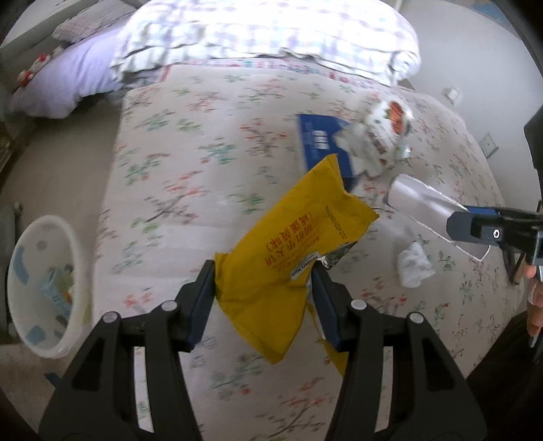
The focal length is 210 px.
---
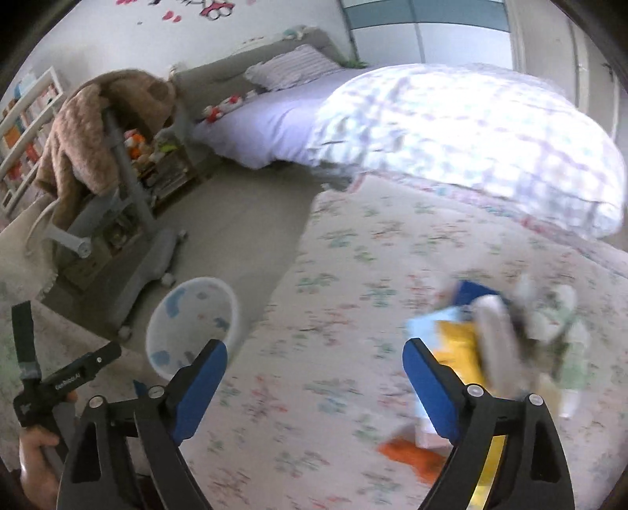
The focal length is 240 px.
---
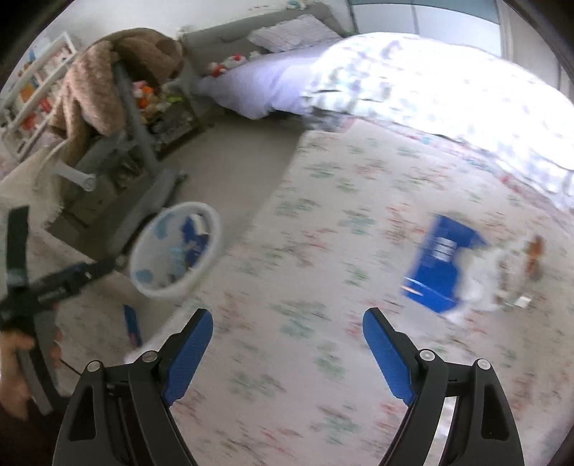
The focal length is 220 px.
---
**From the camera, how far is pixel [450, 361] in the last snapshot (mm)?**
~143 mm.

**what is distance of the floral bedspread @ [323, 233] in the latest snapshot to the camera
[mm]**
~252 mm.

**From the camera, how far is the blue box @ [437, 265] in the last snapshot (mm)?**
~170 mm.

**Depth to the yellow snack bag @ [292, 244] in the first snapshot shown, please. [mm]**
~114 mm.

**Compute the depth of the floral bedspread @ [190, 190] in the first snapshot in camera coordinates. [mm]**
~188 mm.

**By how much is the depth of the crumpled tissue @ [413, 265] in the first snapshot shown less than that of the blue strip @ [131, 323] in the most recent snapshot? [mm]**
451 mm.

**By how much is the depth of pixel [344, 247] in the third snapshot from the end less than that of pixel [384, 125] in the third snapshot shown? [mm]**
207 mm.

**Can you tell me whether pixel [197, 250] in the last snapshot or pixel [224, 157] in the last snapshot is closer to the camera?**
Pixel [197, 250] in the last snapshot.

